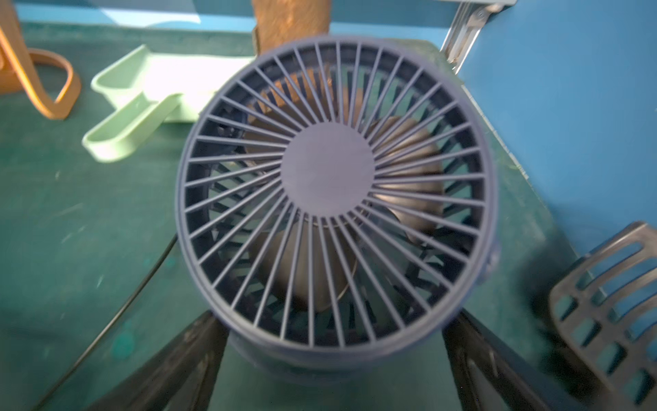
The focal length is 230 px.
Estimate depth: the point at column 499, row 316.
Approx. 16 cm
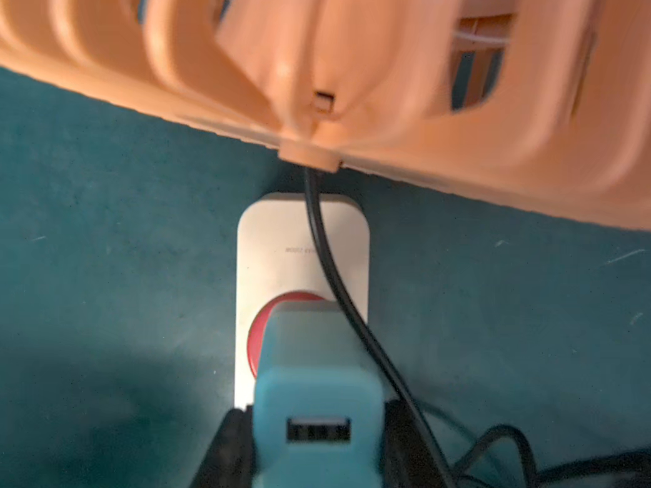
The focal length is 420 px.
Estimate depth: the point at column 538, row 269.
Approx. 18 cm
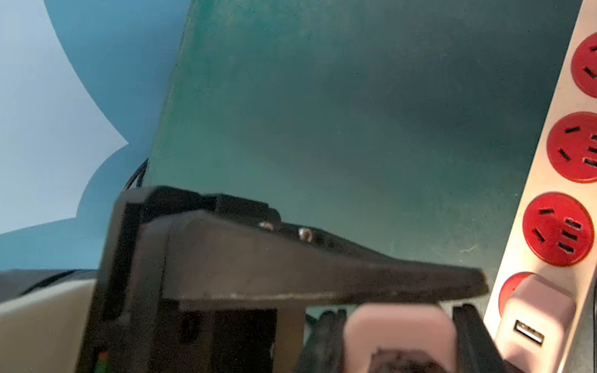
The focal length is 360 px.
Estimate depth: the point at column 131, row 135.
Approx. 69 cm
